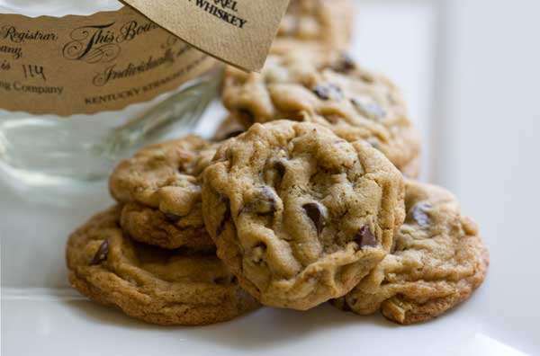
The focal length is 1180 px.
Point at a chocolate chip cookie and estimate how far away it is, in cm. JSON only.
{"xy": [300, 210], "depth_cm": 39.6}
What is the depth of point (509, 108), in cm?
52.7
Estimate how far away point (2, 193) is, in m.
0.489
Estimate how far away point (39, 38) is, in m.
0.433
